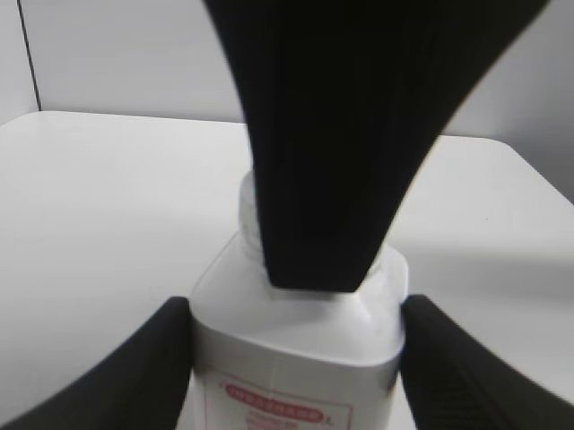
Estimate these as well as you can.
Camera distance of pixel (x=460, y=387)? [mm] The depth is 83 millimetres.
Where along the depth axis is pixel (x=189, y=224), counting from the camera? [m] I'd say 0.364 metres.
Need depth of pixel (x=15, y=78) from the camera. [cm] It's roughly 53.9 centimetres from the lens.
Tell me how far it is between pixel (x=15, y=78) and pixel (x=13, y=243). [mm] Straight line: 300 millimetres.
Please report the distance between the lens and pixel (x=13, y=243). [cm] 33.4 centimetres or so.
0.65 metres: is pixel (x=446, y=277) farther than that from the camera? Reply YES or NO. NO.
